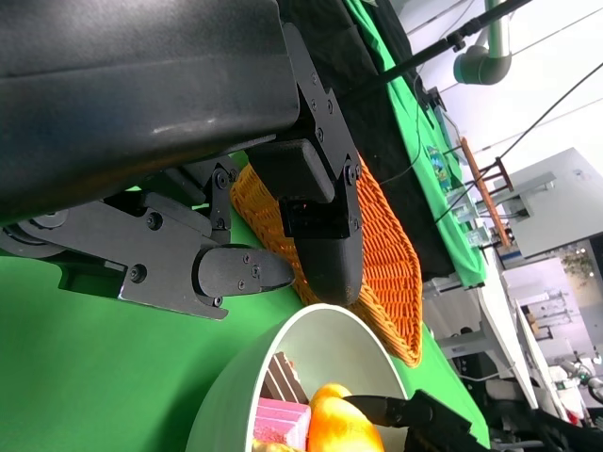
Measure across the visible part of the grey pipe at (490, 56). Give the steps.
True size: about 14.9 cm
Endpoints: (478, 43), (506, 73)
Size in pixels = sqrt((506 - 478)^2 + (73 - 43)^2) = 41 px
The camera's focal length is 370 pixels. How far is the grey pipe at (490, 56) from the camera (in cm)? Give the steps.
Depth = focal length * true size / size in pixels = 370 * 14.9 / 41 = 134.5 cm
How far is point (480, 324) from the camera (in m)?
1.29
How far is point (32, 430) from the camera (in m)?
0.18
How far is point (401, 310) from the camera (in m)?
0.46
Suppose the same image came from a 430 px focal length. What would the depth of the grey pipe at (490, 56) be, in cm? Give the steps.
Depth = focal length * true size / size in pixels = 430 * 14.9 / 41 = 156.3 cm
